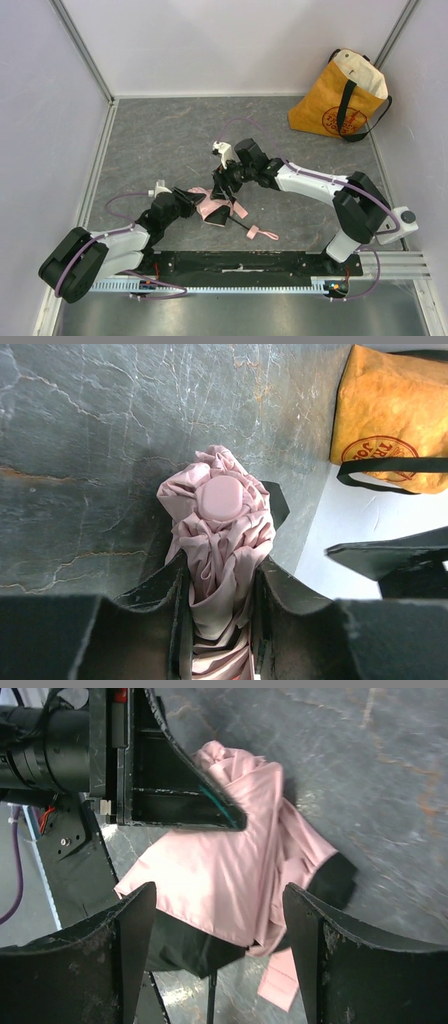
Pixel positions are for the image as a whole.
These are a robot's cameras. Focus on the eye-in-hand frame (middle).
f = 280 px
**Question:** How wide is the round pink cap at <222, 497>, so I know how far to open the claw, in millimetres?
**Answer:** about 15 millimetres

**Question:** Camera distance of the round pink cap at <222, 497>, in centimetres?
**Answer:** about 10.3 centimetres

